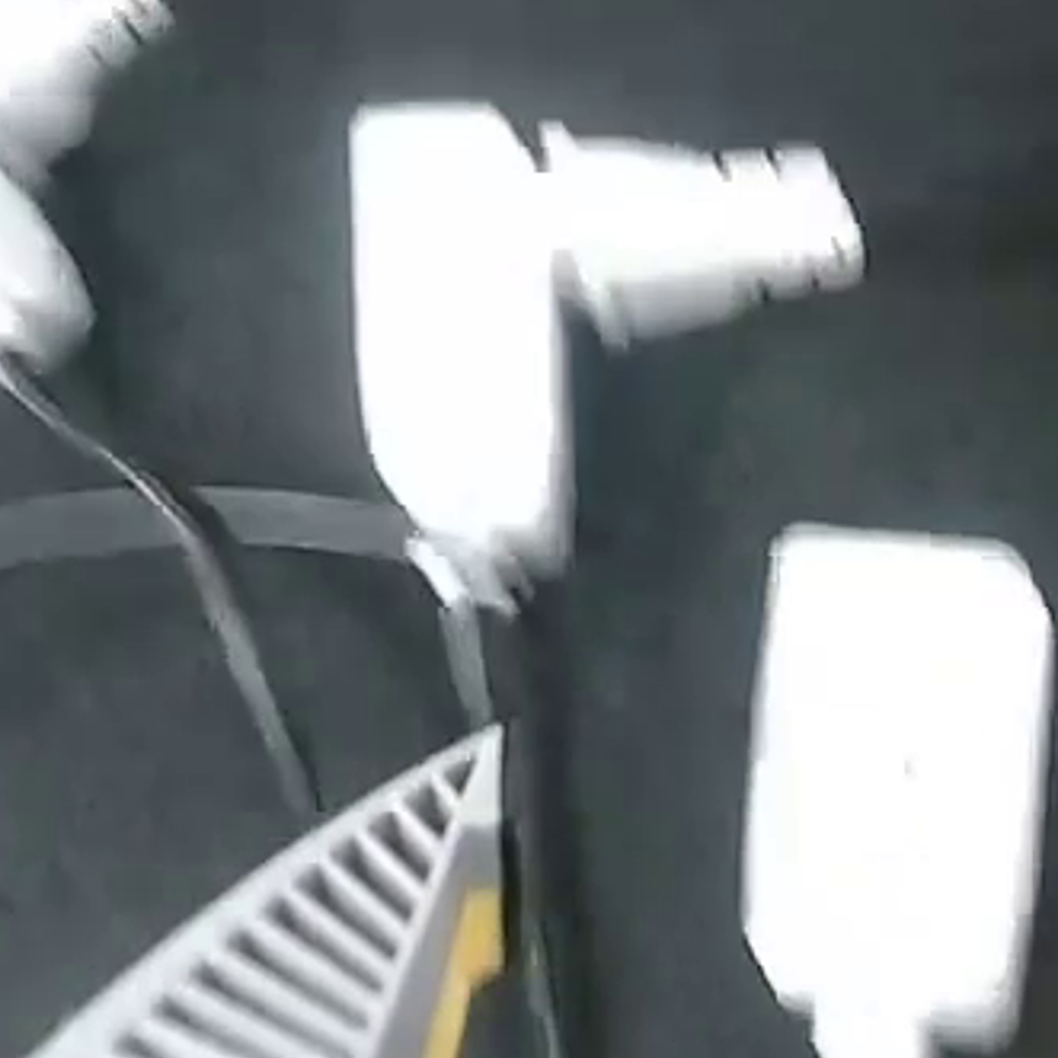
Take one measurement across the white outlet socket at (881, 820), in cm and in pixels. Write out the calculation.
Actual size ≈ 3.4 cm
Endpoints: (746, 809), (1042, 833)
Size in the image = sqrt((1042 - 746)^2 + (833 - 809)^2) = 297 px
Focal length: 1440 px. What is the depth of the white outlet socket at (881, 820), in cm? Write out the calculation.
Distance from the camera = focal length * actual size / size in the image = 1440 * 3.4 / 297 = 16.5 cm
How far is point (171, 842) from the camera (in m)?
0.20
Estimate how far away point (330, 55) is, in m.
0.24
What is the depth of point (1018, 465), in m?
0.19
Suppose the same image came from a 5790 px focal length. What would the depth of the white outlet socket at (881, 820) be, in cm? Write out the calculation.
Distance from the camera = focal length * actual size / size in the image = 5790 * 3.4 / 297 = 66.3 cm
